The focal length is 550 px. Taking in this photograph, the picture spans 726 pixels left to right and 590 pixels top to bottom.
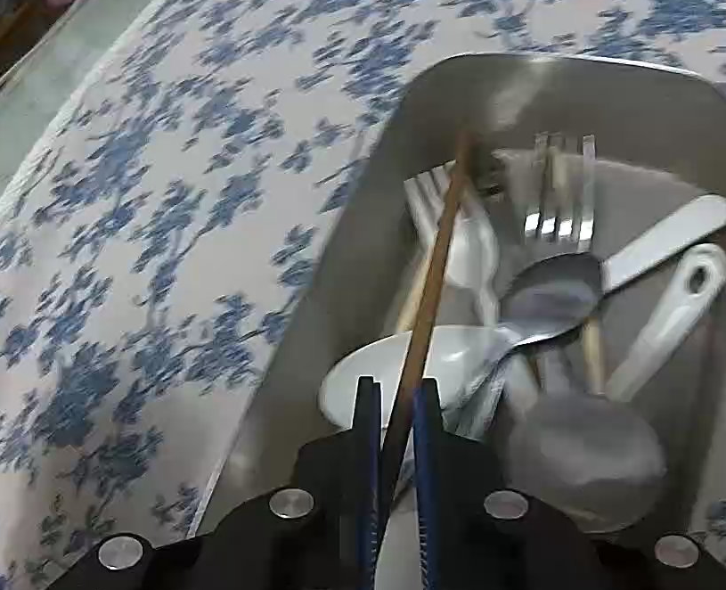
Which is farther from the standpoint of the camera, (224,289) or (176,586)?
(224,289)

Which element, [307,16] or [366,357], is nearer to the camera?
[366,357]

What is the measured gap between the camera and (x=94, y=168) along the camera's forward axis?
1.177 ft

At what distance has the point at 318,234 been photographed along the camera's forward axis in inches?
9.57

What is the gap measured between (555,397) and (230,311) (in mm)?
149

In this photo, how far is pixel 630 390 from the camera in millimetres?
164

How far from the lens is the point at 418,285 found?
209 millimetres

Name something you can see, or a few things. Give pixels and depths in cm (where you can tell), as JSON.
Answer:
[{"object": "dark wooden chopstick", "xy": [439, 258]}, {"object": "grey metal tray", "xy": [577, 89], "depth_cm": 17.8}]

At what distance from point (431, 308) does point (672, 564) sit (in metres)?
0.092

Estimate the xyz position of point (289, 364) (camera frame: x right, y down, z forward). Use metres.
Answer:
(-0.023, 0.022, 0.169)

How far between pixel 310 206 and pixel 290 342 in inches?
4.03

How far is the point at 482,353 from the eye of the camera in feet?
0.589

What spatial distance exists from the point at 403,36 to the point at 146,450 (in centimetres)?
25.9

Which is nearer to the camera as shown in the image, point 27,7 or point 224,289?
point 224,289

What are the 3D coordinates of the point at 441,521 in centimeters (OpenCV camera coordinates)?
(1.2, 3.5, 8.0)

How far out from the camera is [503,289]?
0.199 meters

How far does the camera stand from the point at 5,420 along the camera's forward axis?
0.279m

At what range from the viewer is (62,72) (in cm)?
50.3
